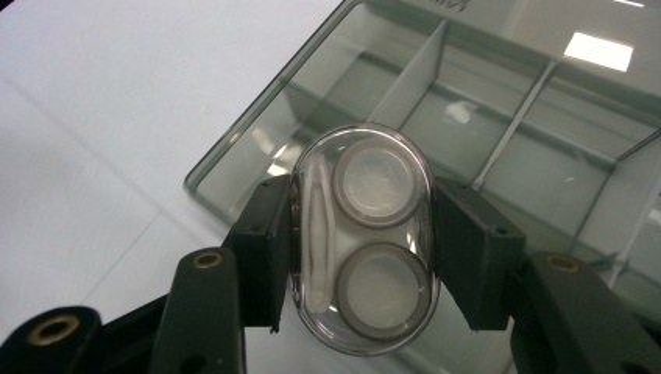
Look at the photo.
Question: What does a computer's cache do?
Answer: It stores frequently used data so it can be accessed more quickly.

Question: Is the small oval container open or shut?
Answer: The small oval container is shut.

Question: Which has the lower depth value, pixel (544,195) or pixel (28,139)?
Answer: pixel (544,195)

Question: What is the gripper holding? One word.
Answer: Case

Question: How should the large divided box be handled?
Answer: Keep it level and support it from below so nothing inside shifts between sections.

